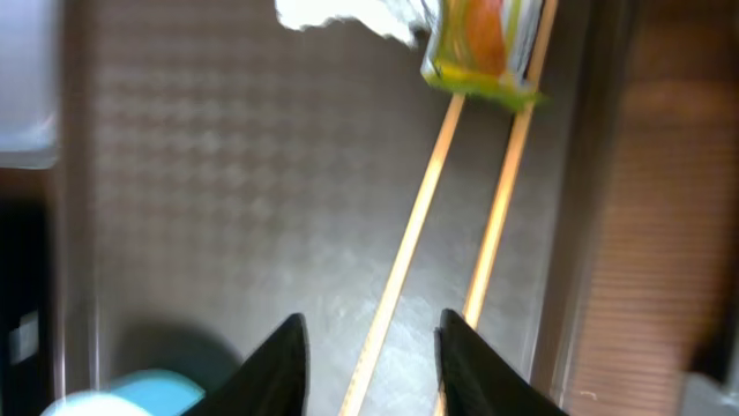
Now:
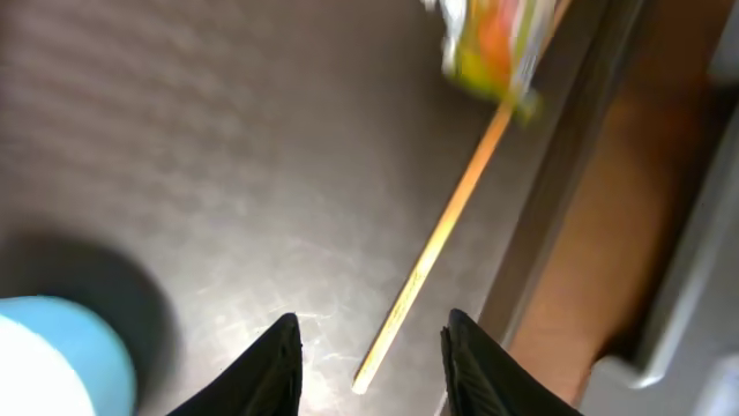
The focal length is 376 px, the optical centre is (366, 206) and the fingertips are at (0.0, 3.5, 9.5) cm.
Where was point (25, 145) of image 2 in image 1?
[120, 257]
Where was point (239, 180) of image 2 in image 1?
[281, 250]
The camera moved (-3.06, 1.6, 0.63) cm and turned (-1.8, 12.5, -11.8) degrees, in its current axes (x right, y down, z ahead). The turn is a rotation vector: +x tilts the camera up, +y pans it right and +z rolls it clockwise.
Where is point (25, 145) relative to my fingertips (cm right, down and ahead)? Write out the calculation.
Same point in image 1: (120, 257)
Lens distortion: small
With the camera's turn undone = (120, 257) rotated by (1.8, -12.5, 11.8) degrees = (-24, 183)
Parallax in x = -24 - 25 = -49 px
Pixels from centre = -24 - 366 = -390 px
Depth = (focal length * move right - pixels from centre * move ahead) / parallax = (376 * (-3.06) - (-390) * 0.63) / (-49) = (-1150.56 - (-245.7)) / (-49) = -904.86 / (-49) = 18.5 cm
Right of the camera ~ -17.0 cm
Down from the camera ~ -3.0 cm
From the fingertips = (right, down, depth) - fingertips = (-17.0, -3.0, 18.5) - (0.0, 3.5, 9.5) = (-17.0, -6.5, 9.0) cm
Is that point where the fingertips would close? no
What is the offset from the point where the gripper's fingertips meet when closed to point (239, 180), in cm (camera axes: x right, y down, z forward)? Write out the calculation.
Same point in image 1: (281, 250)
Lens distortion: small
With the camera's turn undone = (281, 250) rotated by (1.8, -12.5, 11.8) degrees = (183, 213)
Parallax in x = 183 - 239 = -56 px
Pixels from centre = 183 - 366 = -183 px
Depth = (focal length * move right - pixels from centre * move ahead) / parallax = (376 * (-3.06) - (-183) * 0.63) / (-56) = (-1150.56 - (-115.29)) / (-56) = -1035.27 / (-56) = 18.5 cm
Right of the camera = (x - centre x) * depth / focal length = (239 - 366) * 18.5 / 376 = -6.2 cm
Down from the camera = (y - centre y) * depth / focal length = (180 - 206) * 18.5 / 376 = -1.3 cm
From the fingertips = (right, down, depth) - fingertips = (-6.2, -1.3, 18.5) - (0.0, 3.5, 9.5) = (-6.2, -4.8, 9.0) cm
Is that point where the fingertips would close? no
